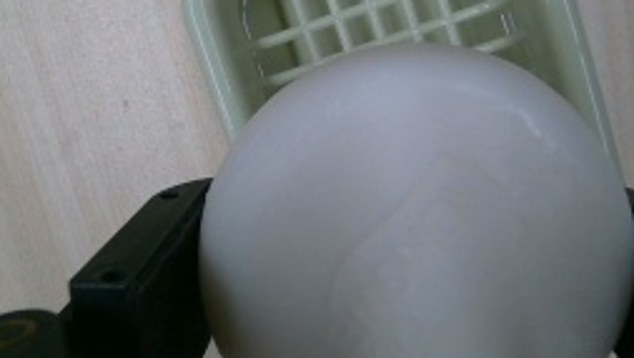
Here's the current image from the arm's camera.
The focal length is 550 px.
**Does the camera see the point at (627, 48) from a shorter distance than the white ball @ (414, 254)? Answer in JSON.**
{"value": false}

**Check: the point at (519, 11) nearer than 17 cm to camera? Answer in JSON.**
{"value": true}

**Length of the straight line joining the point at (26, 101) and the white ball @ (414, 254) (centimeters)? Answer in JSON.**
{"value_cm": 14.2}

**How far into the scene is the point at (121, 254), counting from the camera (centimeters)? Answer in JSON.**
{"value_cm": 7.2}

